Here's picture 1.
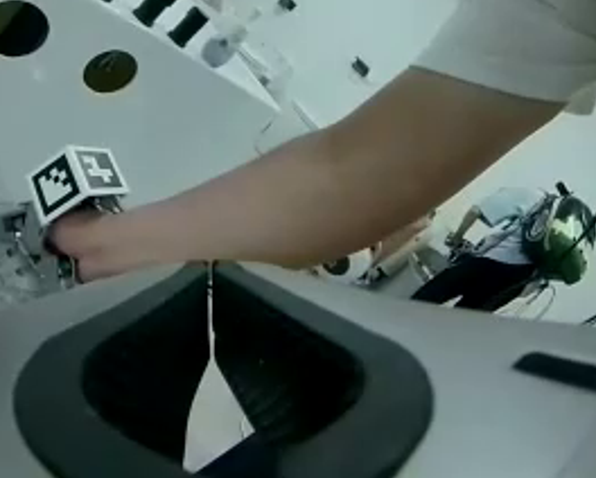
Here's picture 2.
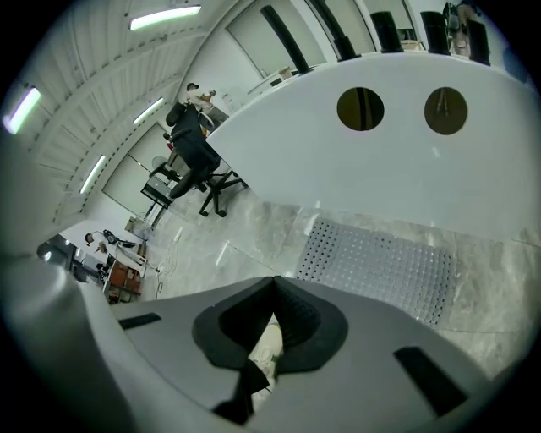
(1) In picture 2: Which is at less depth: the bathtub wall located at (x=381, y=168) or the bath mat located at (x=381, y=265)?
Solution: the bathtub wall
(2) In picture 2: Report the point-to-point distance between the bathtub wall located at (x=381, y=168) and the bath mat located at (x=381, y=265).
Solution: 35.8cm
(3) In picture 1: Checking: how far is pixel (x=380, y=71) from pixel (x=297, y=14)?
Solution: 112.8cm
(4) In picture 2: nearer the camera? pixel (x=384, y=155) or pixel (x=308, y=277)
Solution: pixel (x=384, y=155)
